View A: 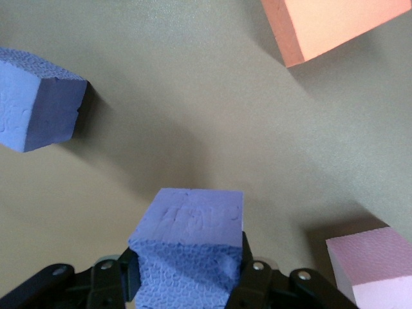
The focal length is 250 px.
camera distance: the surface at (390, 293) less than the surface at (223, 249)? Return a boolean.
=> false
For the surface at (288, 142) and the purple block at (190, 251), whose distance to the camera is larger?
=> the surface at (288, 142)
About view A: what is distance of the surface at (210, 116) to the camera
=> 21.9cm
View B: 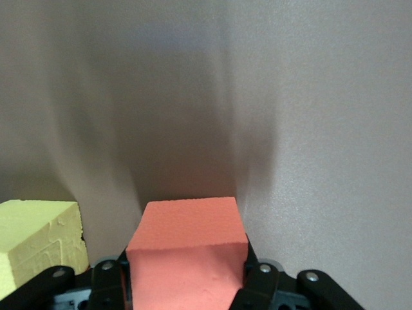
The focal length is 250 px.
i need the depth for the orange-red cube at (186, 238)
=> 12.2cm
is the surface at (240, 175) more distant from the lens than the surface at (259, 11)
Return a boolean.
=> true
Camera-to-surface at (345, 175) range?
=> 15.8cm
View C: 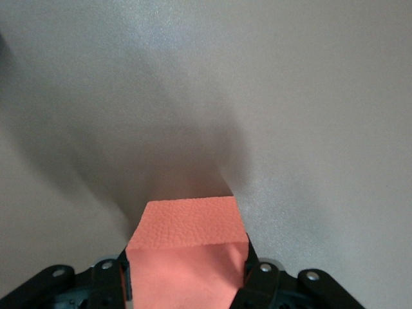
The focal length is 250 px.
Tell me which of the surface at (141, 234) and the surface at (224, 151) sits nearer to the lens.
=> the surface at (141, 234)
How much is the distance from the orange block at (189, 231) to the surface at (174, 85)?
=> 8.8cm
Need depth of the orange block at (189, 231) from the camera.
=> 12.9cm
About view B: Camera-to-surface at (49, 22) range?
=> 15.3cm
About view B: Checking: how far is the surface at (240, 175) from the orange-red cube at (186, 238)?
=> 6.1cm
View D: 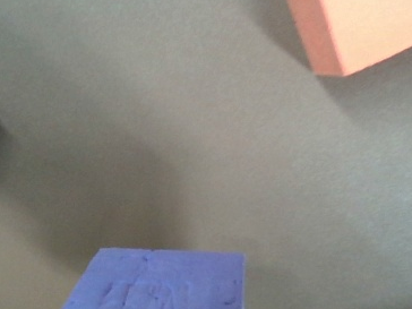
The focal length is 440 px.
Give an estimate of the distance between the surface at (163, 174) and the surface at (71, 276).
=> 8.0cm
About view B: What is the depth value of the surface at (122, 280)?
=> 10.3cm
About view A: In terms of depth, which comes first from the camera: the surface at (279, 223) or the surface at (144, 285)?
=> the surface at (144, 285)
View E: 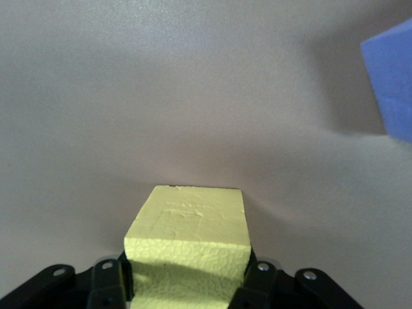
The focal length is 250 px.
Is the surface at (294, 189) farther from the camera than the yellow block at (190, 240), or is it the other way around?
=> the surface at (294, 189)
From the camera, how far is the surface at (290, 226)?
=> 17.4cm
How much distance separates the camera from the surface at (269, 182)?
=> 16.6cm
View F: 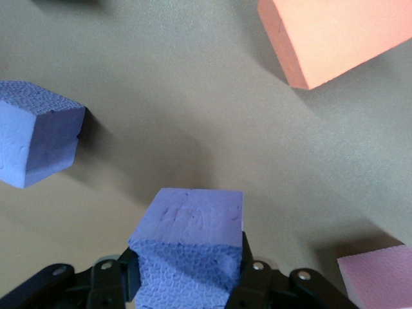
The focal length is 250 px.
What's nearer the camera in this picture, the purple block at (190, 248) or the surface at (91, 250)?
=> the purple block at (190, 248)
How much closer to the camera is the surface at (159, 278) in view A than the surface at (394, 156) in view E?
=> 2.4cm
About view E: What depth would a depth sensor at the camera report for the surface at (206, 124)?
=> 15.8cm
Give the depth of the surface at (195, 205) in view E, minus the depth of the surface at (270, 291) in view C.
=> 5.0cm
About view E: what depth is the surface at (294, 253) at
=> 18.0cm
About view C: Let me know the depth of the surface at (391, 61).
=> 15.8cm
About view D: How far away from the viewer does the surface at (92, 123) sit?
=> 22.3cm
